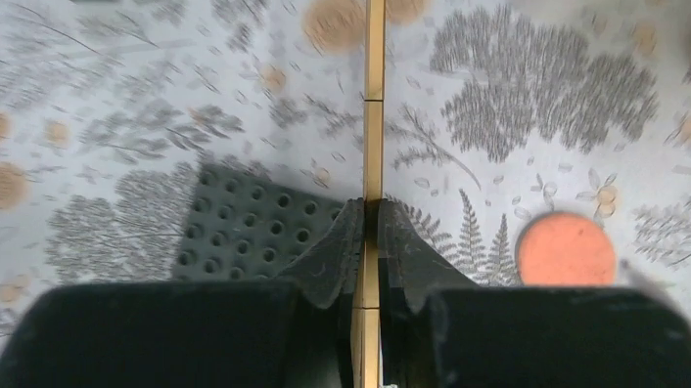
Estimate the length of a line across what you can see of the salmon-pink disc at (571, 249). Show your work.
Physical span ≈ 5.3 cm
Edges: (516, 249), (613, 249)
Span in the image = 613 − 516 = 97 px
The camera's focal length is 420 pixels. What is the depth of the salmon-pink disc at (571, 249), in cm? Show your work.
Distance = focal length × physical span ÷ span in the image = 420 × 5.3 ÷ 97 = 22.9 cm
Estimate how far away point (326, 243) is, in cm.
9.9
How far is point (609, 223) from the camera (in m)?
0.236
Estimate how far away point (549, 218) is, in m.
0.234
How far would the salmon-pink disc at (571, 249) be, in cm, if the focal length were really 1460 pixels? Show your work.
Distance = focal length × physical span ÷ span in the image = 1460 × 5.3 ÷ 97 = 79.8 cm
